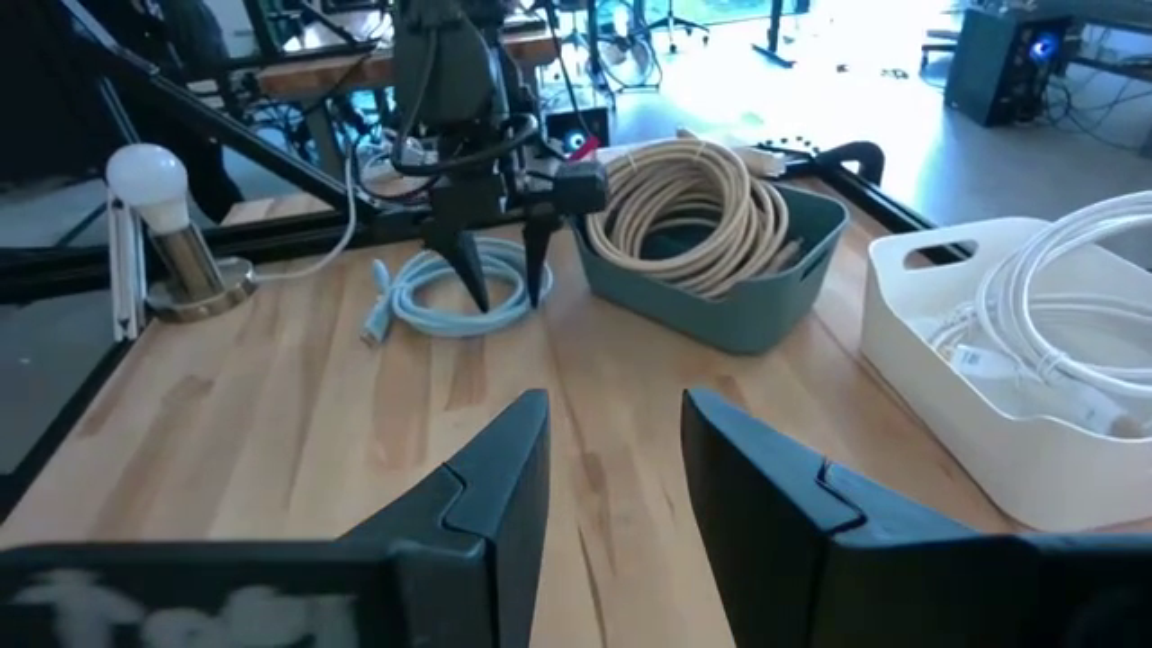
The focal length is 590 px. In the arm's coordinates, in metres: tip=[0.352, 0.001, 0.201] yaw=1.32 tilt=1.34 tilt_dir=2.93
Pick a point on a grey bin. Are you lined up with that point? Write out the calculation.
Grey bin: at (742, 323)
Where the gripper would land if lowered straight down: below the picture
Error right in the picture ≈ 0.087 m
Error up in the picture ≈ 0.272 m
Picture right, in the arm's axes = (cos(yaw), sin(yaw)) = (cos(1.32), sin(1.32)) = (0.248, 0.969)
Picture up, in the arm's axes = (-sin(yaw), cos(yaw)) = (-0.969, 0.248)
Move = error right × picture right + error up × picture up = 0.087 × (0.248, 0.969) + 0.272 × (-0.969, 0.248) = (-0.242, 0.152) m
Goal = tip + move = (0.352, 0.001) + (-0.242, 0.152) = (0.110, 0.153) m
Distance to move = √((-0.242)² + 0.152²) = 0.286 m
Lined up (within 0.02 m)? 0.286 ≥ 0.02, so no
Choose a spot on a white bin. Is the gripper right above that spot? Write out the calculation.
White bin: at (1066, 477)
Where the gripper would land if lowered straight down: below the picture
Error right in the picture ≈ 0.208 m
Error up in the picture ≈ 0.114 m
Picture right, in the arm's axes = (cos(yaw), sin(yaw)) = (cos(1.32), sin(1.32)) = (0.248, 0.969)
Picture up, in the arm's axes = (-sin(yaw), cos(yaw)) = (-0.969, 0.248)
Move = error right × picture right + error up × picture up = 0.208 × (0.248, 0.969) + 0.114 × (-0.969, 0.248) = (-0.059, 0.230) m
Goal = tip + move = (0.352, 0.001) + (-0.059, 0.230) = (0.293, 0.231) m
Distance to move = √((-0.059)² + 0.230²) = 0.237 m
Lined up (within 0.02 m)? 0.237 ≥ 0.02, so no
